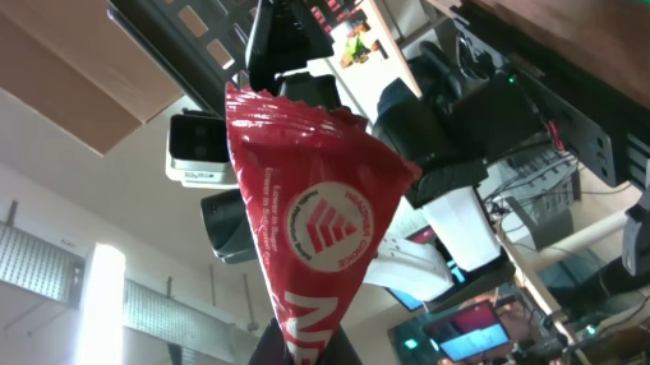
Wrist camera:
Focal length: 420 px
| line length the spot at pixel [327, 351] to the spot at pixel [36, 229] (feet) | 8 |
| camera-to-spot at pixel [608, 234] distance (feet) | 4 |
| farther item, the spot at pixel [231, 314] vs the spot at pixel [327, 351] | spot at pixel [231, 314] |
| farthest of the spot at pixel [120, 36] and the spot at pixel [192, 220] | spot at pixel [192, 220] |
